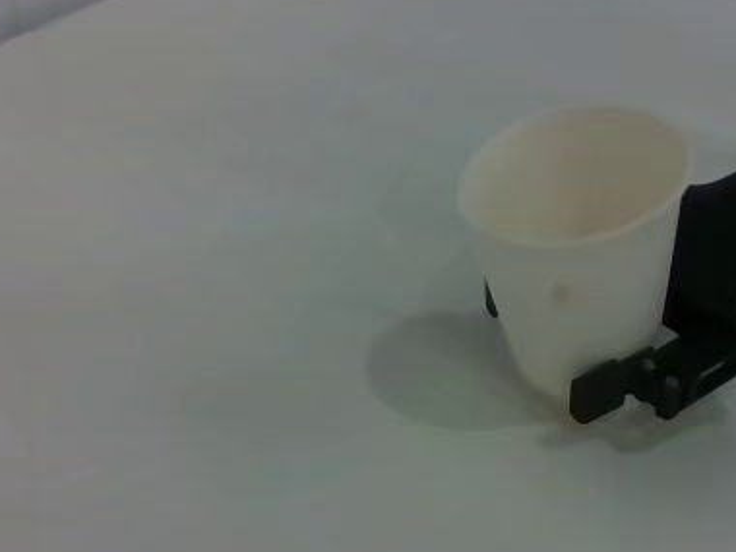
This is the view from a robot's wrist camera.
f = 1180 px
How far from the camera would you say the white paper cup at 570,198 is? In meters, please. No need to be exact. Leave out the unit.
0.40
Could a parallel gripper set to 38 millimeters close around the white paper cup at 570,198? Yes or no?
No
